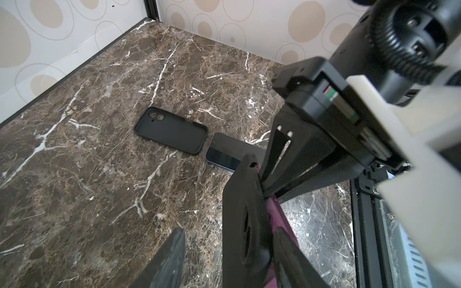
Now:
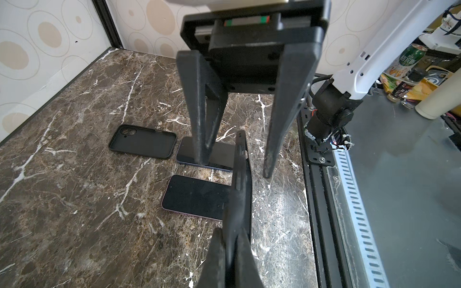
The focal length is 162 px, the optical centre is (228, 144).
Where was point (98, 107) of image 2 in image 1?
[128, 82]
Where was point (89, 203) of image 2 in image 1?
[107, 190]
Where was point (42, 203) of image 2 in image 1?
[59, 181]
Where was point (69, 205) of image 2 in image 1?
[86, 189]
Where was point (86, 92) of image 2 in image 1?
[117, 63]
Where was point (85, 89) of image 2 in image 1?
[116, 60]
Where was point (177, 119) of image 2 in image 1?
[210, 110]
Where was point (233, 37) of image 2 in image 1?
moved
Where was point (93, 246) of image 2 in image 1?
[106, 243]
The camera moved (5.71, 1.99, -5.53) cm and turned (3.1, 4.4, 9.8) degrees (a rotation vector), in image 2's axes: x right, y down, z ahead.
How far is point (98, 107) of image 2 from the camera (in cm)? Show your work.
In image 1: (128, 82)
Lens distortion: small
Without the rotation = (128, 82) rotated by (-3.1, -4.4, -9.8) degrees = (103, 108)
Parallax in x = 103 − 98 = 5 px, too small to triangulate
Depth by eye ≈ 45.3 cm
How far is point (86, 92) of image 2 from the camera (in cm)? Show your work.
In image 1: (117, 63)
Lens distortion: small, but non-square pixels can throw off triangulation
Depth by eye ≈ 47.9 cm
